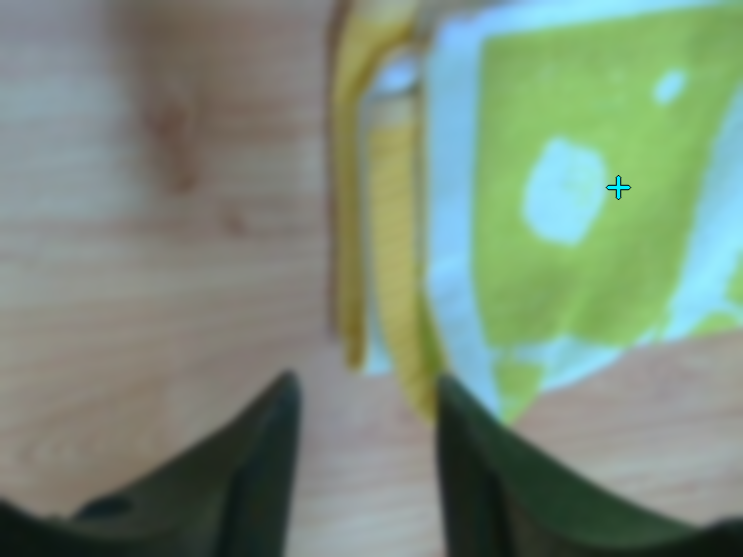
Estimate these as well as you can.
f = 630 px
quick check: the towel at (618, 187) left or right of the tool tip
right
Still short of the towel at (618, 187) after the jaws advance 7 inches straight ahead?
Nope
